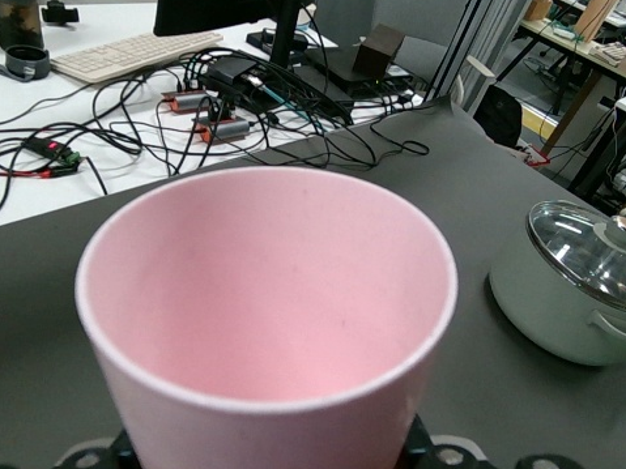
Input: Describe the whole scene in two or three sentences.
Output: A pink cup fills the foreground above a dark grey surface, with a pale lidded pot to its right. Behind it is a white desk with a keyboard, a monitor and a messy tangle of black cables. More cluttered work tables can be seen in the background at the upper right.
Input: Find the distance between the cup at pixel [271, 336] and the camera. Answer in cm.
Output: ~14.6 cm
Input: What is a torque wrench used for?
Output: It is used to tighten a bolt or nut to a specific torque.
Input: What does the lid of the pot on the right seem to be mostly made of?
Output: Clear glass with a metal rim
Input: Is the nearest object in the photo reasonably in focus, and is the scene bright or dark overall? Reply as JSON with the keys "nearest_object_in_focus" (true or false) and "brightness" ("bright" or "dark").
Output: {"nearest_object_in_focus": true, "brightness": "bright"}
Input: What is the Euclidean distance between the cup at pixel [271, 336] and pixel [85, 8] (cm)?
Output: ~133.7 cm
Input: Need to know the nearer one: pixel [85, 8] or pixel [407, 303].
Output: pixel [407, 303]
